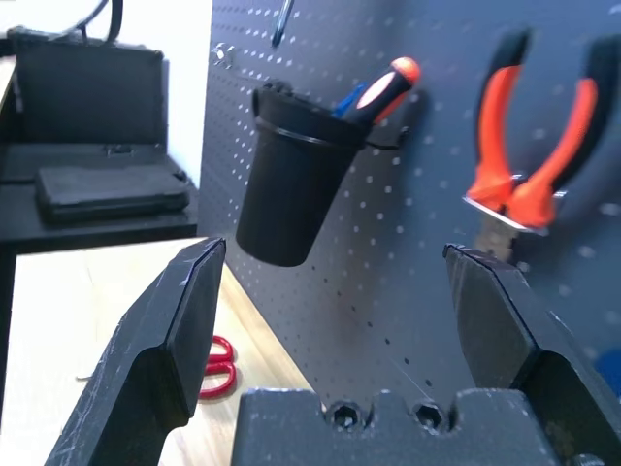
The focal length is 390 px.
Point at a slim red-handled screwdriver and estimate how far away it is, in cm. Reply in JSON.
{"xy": [384, 94], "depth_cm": 26.0}
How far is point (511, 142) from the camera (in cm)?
22.7
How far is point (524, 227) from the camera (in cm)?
19.3
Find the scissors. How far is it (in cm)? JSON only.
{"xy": [218, 363], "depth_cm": 44.9}
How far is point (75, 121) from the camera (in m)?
1.343
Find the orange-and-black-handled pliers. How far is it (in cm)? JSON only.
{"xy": [527, 203], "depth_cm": 19.0}
